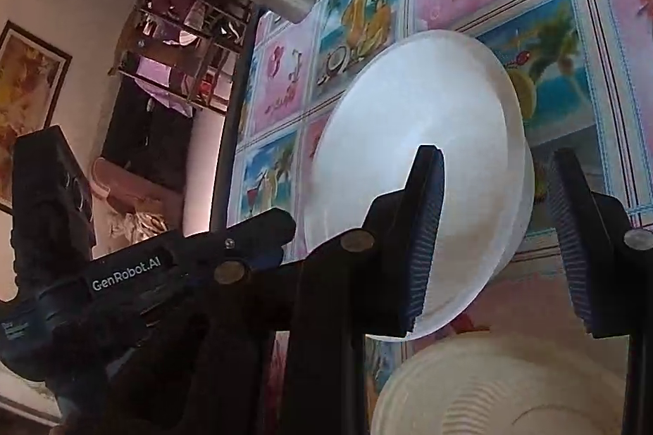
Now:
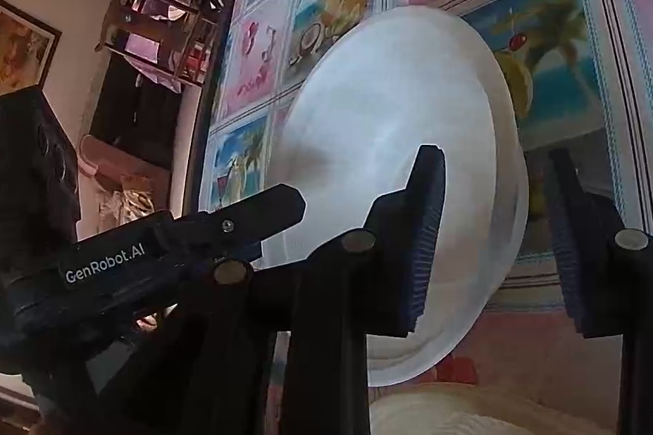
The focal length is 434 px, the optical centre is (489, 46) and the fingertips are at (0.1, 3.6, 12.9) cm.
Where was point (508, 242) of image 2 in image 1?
[517, 224]
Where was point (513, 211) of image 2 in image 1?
[521, 199]
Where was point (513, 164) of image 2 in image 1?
[522, 160]
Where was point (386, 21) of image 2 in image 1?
[409, 44]
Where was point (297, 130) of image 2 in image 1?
[331, 144]
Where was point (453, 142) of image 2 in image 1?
[469, 147]
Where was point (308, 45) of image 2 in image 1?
[335, 66]
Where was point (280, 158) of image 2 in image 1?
[312, 170]
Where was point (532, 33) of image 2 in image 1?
[535, 50]
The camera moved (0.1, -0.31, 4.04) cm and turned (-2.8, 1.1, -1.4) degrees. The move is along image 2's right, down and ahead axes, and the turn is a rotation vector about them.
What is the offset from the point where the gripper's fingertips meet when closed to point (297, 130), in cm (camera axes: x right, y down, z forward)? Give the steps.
In image 1: (331, 144)
Lens distortion: too large to triangulate
Depth by eye ≈ 20.0 cm
Right of the camera ≈ -9.7 cm
Down from the camera ≈ 4.2 cm
From the fingertips = (right, down, depth) - fingertips = (-9.7, 4.2, 20.0) - (0.1, 3.6, 12.9) = (-9.8, 0.6, 7.1) cm
Between the fingers? no
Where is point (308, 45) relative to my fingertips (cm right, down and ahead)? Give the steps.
In image 1: (335, 66)
Lens distortion: too large to triangulate
Depth by eye ≈ 33.9 cm
Right of the camera ≈ -15.1 cm
Down from the camera ≈ -0.1 cm
From the fingertips = (right, down, depth) - fingertips = (-15.1, -0.1, 33.9) - (0.1, 3.6, 12.9) = (-15.2, -3.7, 21.0) cm
Between the fingers? no
